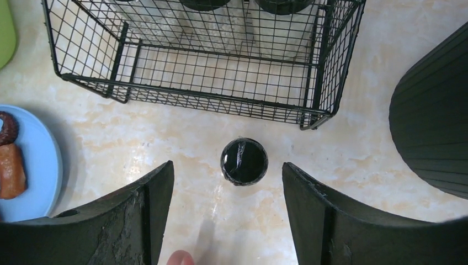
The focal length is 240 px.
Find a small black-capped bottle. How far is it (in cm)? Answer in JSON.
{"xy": [244, 161], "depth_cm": 20.4}
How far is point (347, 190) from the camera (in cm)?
29.1
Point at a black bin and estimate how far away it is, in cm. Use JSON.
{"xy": [436, 127], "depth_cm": 21.0}
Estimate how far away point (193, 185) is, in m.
0.31
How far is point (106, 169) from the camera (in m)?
0.33
